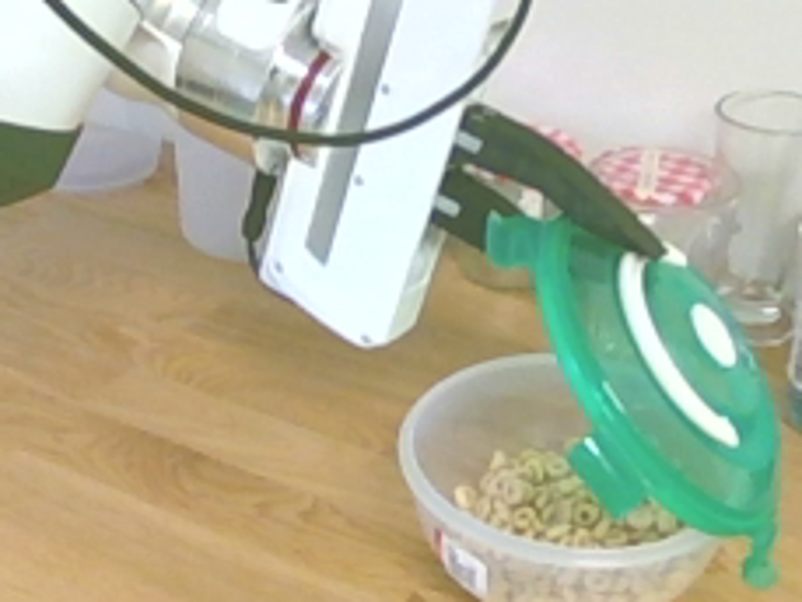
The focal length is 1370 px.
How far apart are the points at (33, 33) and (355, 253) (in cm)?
17.5
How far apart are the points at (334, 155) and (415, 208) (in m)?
0.046
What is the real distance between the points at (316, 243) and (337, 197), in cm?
2.7
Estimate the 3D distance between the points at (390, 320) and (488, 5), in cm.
15.6
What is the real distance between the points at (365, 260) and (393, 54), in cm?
9.7
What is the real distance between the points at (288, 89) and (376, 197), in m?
0.062
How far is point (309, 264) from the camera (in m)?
0.642
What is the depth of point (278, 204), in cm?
64.0
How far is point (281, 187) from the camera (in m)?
0.636
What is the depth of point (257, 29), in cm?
59.0
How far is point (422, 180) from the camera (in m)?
0.596
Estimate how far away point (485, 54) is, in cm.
59.2
